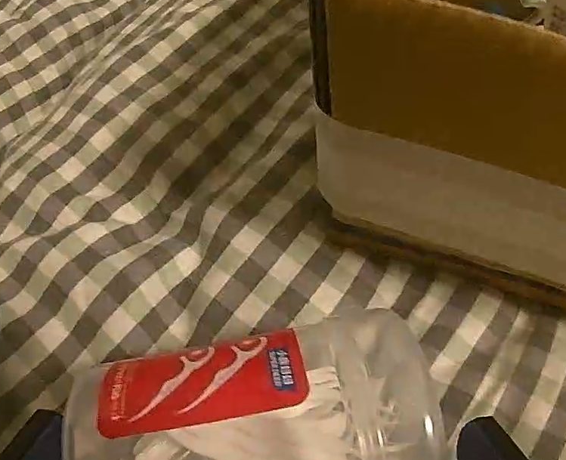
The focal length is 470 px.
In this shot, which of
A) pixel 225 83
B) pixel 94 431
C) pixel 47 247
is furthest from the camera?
pixel 225 83

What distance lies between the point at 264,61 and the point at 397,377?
191 mm

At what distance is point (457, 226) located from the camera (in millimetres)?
146

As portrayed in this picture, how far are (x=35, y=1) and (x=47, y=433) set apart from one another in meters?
0.297

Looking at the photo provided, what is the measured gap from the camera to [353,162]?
14.2 cm

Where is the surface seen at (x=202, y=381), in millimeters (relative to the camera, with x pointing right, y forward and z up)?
(-19, 104, -35)

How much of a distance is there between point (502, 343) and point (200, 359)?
0.361ft

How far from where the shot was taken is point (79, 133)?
20.6 cm

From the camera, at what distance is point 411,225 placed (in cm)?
15.5

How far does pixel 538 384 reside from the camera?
0.140m

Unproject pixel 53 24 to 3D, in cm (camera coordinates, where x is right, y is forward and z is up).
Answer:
(-14.4, 25.3, 13.6)

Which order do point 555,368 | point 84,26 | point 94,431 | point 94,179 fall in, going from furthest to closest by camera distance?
point 84,26 > point 94,179 > point 555,368 > point 94,431

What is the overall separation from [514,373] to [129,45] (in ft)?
0.823

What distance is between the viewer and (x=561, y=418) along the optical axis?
0.129 meters

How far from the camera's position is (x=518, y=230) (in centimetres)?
13.4

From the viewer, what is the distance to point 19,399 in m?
0.136

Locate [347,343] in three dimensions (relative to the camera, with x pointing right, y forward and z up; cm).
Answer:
(1.6, 11.0, -2.7)

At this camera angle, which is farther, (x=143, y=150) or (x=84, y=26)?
(x=84, y=26)

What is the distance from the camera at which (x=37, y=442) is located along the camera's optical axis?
0.082 metres

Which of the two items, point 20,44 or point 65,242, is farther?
point 20,44

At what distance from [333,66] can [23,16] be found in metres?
0.251

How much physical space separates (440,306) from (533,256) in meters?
0.040

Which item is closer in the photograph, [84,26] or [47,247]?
[47,247]
